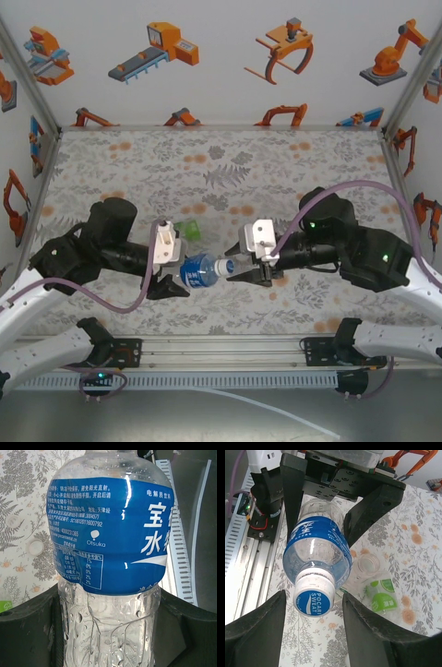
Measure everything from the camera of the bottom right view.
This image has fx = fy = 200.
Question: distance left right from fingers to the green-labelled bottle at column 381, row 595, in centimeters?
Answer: 15.8 centimeters to the right.

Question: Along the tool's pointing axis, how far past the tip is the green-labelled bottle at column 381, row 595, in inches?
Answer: Around 7.3 inches.

